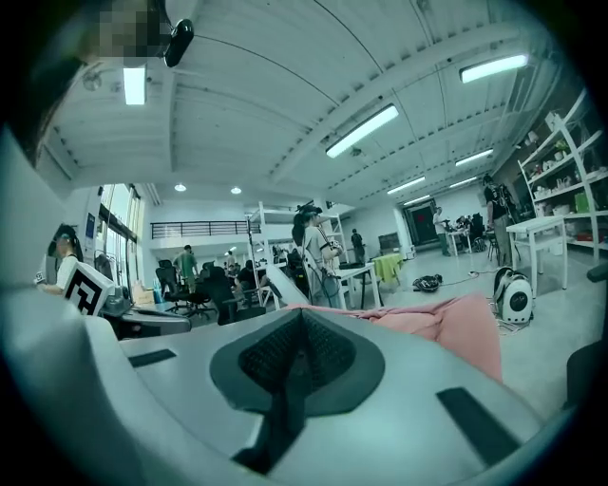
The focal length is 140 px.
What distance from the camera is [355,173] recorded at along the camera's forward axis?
339.9 centimetres

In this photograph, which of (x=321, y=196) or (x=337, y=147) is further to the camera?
(x=321, y=196)

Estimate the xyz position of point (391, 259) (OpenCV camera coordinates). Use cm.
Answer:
(165.9, 35.8, 246.4)

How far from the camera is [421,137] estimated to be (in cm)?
207.9

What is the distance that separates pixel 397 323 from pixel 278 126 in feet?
7.96

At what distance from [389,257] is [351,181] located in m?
2.42

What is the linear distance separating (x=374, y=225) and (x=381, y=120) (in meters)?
4.25

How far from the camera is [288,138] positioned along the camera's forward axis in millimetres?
2003

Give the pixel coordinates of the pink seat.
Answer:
[457, 327]

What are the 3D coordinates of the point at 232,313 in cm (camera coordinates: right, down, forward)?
(-81.1, 82.4, 141.9)

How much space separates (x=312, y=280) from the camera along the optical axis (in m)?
1.15

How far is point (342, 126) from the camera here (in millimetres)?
1882

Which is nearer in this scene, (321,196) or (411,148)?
(411,148)

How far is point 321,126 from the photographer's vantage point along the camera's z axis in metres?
1.78

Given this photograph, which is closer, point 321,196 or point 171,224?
point 321,196

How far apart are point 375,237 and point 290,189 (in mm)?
3724

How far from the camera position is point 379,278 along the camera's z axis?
2339mm

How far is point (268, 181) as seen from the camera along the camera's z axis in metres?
2.98
